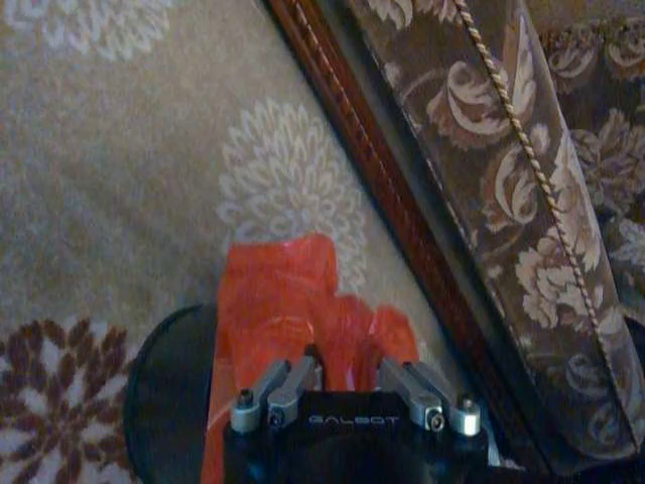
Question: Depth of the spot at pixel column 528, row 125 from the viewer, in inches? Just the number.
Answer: 23

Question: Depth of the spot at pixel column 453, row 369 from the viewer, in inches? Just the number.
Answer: 44

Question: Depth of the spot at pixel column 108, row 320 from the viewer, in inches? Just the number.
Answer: 19

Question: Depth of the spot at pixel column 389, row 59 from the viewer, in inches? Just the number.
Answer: 23

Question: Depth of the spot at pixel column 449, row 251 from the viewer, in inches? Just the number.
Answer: 34

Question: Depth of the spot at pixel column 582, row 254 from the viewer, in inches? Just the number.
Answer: 27

